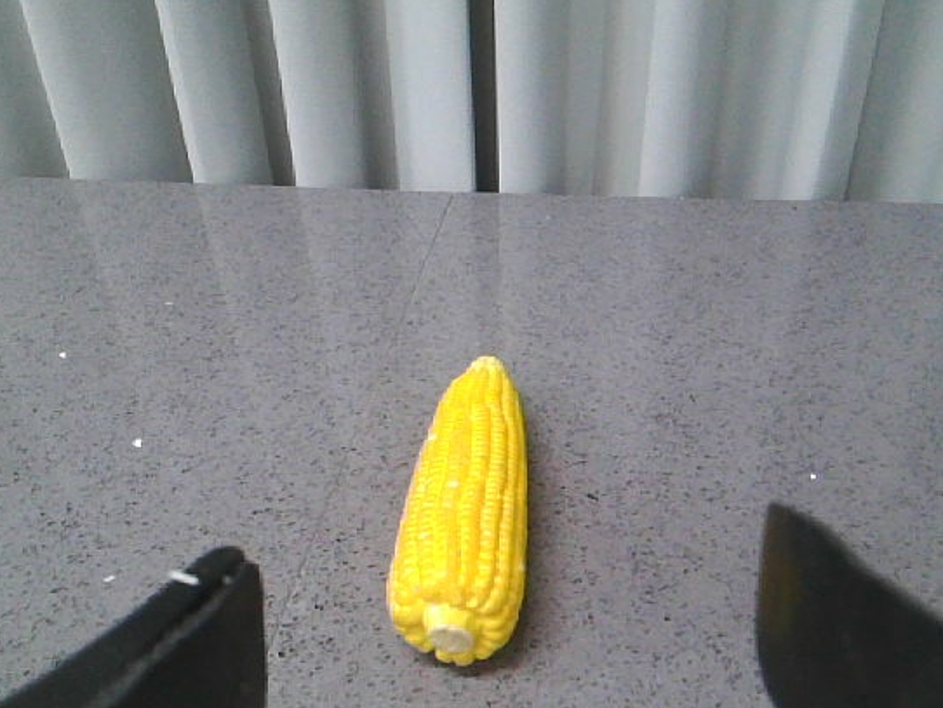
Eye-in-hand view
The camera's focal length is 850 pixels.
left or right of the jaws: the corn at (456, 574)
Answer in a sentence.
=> In the photo, the corn at (456, 574) is found to the left of the gripper.
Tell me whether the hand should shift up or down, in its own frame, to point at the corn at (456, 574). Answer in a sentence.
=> To aim directly at the corn at (456, 574), the end effector must shift, in its own frame, down.
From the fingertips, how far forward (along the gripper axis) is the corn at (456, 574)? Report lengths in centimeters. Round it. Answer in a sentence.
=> In the gripper's forward direction, the gap from the tips to the corn at (456, 574) measures 16 centimeters.
